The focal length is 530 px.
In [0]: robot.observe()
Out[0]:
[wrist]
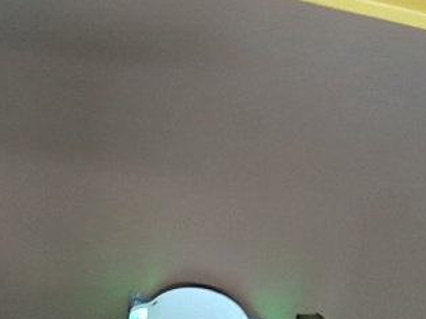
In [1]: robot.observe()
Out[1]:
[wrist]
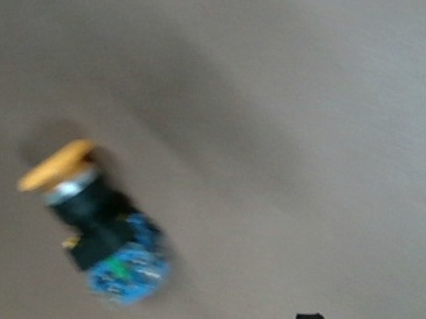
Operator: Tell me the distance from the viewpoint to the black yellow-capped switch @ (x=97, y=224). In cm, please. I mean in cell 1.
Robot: 24.4 cm.
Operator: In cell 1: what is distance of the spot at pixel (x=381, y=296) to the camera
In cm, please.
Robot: 26.4 cm.
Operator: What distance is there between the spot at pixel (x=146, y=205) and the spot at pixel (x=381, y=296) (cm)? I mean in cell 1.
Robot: 12.2 cm.
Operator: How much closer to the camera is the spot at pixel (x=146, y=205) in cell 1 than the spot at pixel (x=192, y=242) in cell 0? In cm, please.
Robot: 40.5 cm.
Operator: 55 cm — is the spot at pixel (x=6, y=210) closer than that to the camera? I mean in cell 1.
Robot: Yes.
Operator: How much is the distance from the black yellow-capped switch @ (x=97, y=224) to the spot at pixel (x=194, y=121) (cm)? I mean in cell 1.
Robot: 6.6 cm.
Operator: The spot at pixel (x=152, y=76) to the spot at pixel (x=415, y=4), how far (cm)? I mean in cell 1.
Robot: 12.1 cm.
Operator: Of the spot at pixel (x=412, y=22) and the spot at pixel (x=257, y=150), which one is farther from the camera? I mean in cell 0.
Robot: The spot at pixel (x=257, y=150).
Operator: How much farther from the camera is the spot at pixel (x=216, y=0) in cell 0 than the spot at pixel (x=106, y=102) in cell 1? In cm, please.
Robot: 25.3 cm.
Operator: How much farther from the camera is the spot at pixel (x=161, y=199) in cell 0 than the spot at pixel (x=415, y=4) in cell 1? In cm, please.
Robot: 41.4 cm.
